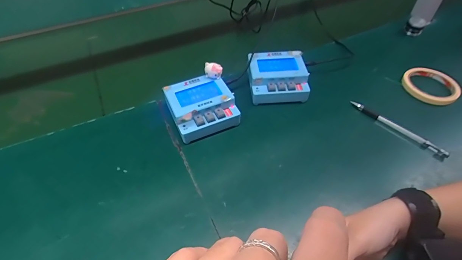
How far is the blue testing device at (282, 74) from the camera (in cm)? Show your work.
Opposite edges: (248, 74), (309, 74)
Actual size: about 11.4 cm
Size in the image = 309 - 248 = 61 px
Focal length: about 260 px
Depth = focal length * actual size / size in the image = 260 * 11.4 / 61 = 48.6 cm
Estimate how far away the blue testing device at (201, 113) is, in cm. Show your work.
Opposite edges: (172, 116), (233, 94)
Actual size: about 11.1 cm
Size in the image = sqrt((233 - 172)^2 + (116 - 94)^2) = 65 px
Depth = focal length * actual size / size in the image = 260 * 11.1 / 65 = 44.4 cm
